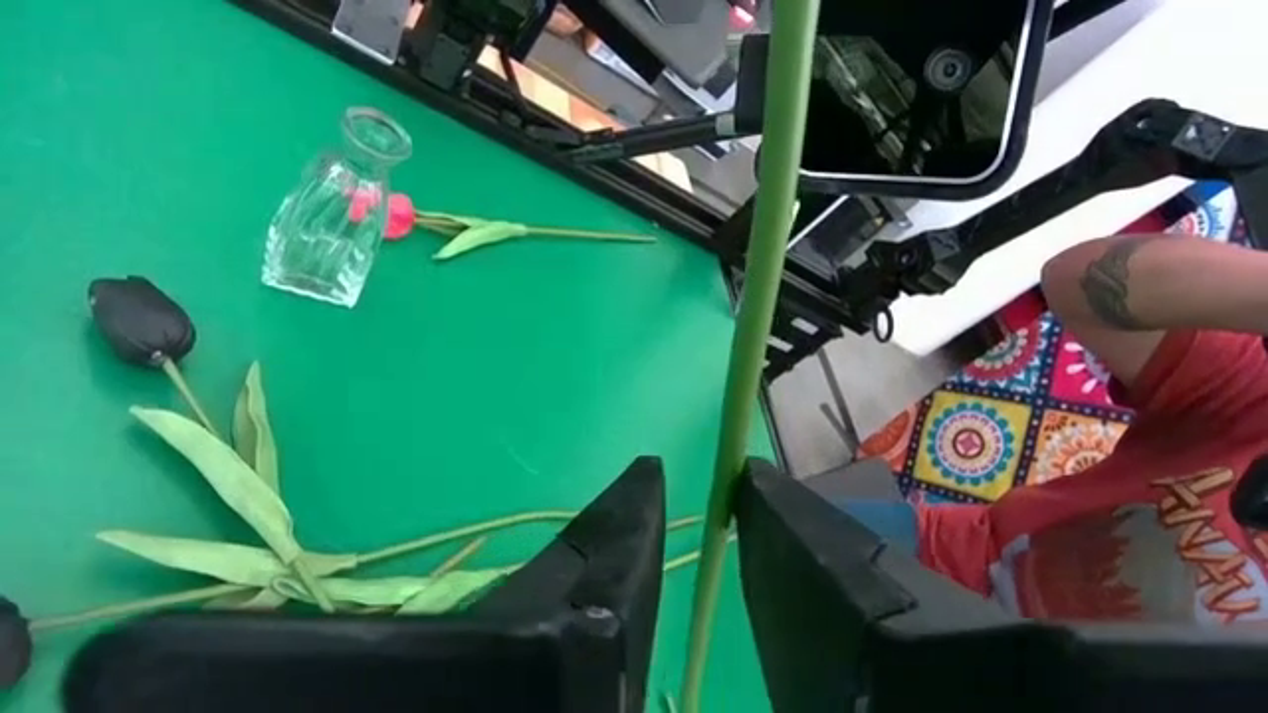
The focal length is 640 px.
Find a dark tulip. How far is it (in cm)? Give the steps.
Location: (143, 319)
Edge pixels: (98, 280), (178, 359)
Size in pixels = sqrt((178 - 98)^2 + (359 - 280)^2) = 112 px
Physical size: about 4.8 cm
Distance from the camera = focal length * physical size / size in pixels = 640 * 4.8 / 112 = 27.4 cm
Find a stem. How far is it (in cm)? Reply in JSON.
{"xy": [169, 365], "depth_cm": 29.2}
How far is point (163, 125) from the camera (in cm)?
37.8
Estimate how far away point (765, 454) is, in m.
0.581
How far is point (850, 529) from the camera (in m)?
0.075
